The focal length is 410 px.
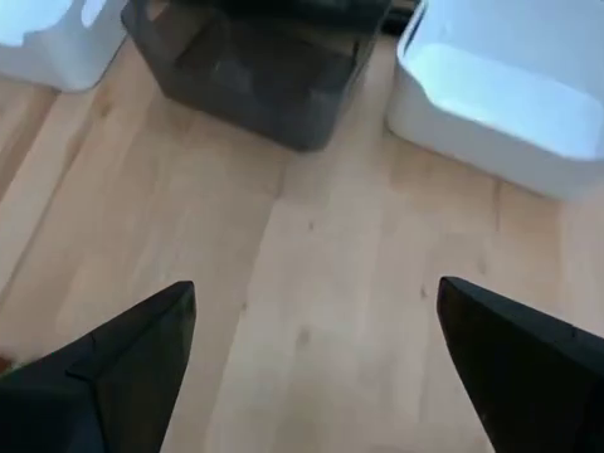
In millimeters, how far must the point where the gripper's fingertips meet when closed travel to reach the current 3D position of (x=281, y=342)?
210

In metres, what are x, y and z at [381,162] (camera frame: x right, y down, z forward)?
(0.070, -0.057, 0.371)

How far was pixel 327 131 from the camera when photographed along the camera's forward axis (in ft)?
1.120

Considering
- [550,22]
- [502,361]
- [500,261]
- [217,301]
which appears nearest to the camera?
[502,361]

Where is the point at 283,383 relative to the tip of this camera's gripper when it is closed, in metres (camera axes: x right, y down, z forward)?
(-0.017, 0.095, 0.186)

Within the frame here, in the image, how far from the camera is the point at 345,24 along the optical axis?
1.317 feet

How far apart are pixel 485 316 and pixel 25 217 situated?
374 mm

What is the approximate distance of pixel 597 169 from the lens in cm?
31.3

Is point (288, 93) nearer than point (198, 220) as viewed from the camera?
No

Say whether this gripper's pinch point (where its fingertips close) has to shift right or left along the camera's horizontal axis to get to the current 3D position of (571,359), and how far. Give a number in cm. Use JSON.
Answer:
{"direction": "right", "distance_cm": 4.0}

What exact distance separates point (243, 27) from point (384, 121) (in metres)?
0.183

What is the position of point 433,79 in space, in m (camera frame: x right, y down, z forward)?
(0.127, -0.143, 0.406)

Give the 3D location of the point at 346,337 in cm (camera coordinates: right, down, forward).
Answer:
(3.3, 8.4, 31.0)

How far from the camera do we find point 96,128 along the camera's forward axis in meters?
0.376

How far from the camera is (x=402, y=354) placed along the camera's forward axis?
0.307 m

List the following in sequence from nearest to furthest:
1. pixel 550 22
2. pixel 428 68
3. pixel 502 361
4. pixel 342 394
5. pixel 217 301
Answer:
pixel 502 361 < pixel 342 394 < pixel 217 301 < pixel 550 22 < pixel 428 68

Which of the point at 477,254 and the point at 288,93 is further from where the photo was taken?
the point at 288,93

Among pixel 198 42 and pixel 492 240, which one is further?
pixel 198 42

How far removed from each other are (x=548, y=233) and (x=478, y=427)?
16.7 cm

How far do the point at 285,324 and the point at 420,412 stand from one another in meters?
0.114

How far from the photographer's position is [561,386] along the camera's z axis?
0.222 feet

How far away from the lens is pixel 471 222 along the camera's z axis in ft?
1.152

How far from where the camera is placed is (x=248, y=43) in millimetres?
420

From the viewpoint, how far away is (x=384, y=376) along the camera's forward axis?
11.82 inches

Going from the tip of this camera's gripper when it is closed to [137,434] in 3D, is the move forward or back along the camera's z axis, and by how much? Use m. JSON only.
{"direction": "back", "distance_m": 0.038}

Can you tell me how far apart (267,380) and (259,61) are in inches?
11.89

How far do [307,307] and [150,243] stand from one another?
0.140 m
